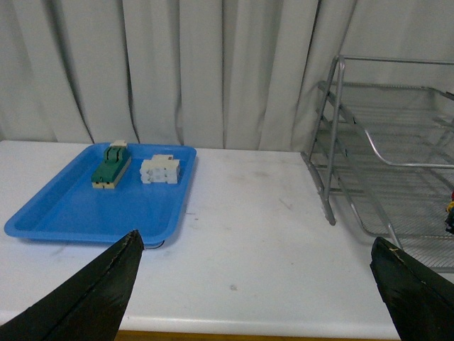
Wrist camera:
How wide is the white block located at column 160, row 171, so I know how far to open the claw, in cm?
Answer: Roughly 7.9 centimetres.
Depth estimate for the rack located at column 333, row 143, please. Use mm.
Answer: Roughly 490 millimetres.
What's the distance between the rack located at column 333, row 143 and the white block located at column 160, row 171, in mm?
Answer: Roughly 333 millimetres.
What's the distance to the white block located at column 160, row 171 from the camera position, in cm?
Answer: Roughly 57.2 centimetres.
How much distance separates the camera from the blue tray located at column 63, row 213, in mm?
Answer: Roughly 509 millimetres.
